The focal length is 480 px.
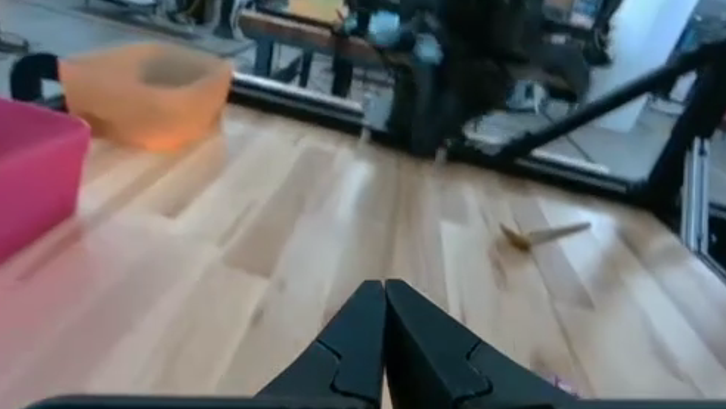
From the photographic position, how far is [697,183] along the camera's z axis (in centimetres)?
62.0

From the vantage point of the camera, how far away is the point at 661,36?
4.766 m

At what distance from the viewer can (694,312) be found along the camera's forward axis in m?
0.444

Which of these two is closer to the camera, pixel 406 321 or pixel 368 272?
pixel 406 321

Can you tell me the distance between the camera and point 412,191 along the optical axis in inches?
21.44

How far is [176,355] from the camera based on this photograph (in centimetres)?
25.4

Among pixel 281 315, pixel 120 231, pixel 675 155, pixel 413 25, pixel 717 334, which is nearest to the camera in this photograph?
pixel 281 315

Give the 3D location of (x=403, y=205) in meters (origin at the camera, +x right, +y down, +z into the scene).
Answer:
(0.042, 0.002, 0.502)

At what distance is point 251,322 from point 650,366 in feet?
0.949

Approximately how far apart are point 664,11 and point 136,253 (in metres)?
5.620

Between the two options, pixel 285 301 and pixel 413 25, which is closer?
pixel 285 301

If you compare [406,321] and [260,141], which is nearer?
[406,321]

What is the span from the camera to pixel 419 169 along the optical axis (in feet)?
2.025

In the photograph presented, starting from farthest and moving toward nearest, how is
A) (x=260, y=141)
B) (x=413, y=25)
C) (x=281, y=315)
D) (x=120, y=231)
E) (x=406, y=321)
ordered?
(x=260, y=141), (x=413, y=25), (x=120, y=231), (x=281, y=315), (x=406, y=321)

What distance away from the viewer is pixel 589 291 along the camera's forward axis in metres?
0.431

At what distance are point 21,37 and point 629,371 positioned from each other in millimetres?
4672

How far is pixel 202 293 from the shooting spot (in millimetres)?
306

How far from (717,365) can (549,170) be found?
0.352m

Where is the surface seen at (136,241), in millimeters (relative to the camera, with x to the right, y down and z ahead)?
(-164, 27, 338)

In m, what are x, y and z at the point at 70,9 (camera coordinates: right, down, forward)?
(-3.056, -2.031, 4.879)

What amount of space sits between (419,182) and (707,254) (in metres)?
0.356

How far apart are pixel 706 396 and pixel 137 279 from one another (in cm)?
39.5

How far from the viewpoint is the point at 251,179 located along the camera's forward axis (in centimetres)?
47.6
